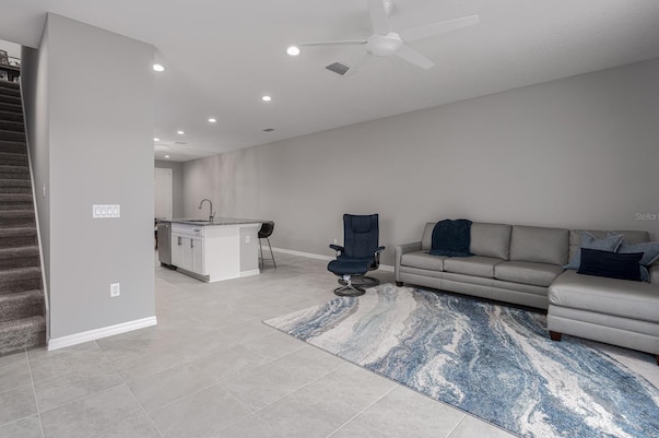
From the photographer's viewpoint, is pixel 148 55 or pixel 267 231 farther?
pixel 267 231

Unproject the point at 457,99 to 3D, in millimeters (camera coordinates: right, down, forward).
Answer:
(1912, -1784, 4862)

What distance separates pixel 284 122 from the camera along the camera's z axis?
620cm

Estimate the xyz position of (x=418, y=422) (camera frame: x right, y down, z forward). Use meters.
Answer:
(0.49, 1.12, 1.81)

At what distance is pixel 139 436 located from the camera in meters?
1.65

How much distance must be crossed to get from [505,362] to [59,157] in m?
3.90

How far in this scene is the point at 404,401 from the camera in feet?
6.54

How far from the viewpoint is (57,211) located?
8.61 feet

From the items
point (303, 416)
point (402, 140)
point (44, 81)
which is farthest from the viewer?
point (402, 140)

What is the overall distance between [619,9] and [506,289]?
9.03ft

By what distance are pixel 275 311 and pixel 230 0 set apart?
296 cm

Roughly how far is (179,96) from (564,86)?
17.1 ft

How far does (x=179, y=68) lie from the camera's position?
12.3ft

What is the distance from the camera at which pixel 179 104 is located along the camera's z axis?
513cm

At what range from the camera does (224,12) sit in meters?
2.67

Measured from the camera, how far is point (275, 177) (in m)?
7.95

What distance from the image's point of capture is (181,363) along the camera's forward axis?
7.97 ft

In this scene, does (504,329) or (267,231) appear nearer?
(504,329)

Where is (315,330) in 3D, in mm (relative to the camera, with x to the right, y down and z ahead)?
(-135, 1054, 3074)

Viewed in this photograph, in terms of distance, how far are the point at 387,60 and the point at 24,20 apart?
3.37m

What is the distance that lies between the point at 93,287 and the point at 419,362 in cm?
281

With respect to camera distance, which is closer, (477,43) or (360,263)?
(477,43)

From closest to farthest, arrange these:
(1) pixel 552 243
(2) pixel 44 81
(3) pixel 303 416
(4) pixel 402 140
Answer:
(3) pixel 303 416 < (2) pixel 44 81 < (1) pixel 552 243 < (4) pixel 402 140
